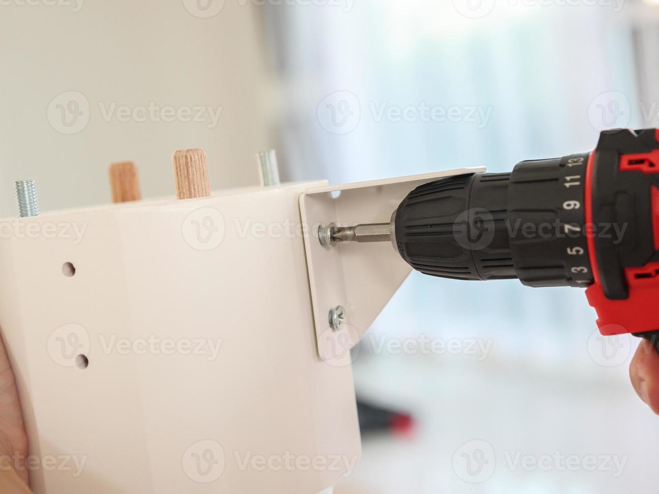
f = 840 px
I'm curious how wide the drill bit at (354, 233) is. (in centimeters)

About 0.6 centimeters

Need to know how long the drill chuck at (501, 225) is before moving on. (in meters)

About 0.068 meters

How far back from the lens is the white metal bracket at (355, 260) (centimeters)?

About 36.0 centimeters

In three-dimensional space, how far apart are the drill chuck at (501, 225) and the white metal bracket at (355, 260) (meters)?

About 0.084 meters

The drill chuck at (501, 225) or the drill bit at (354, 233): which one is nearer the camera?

The drill chuck

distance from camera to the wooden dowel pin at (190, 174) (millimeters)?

About 325 millimeters

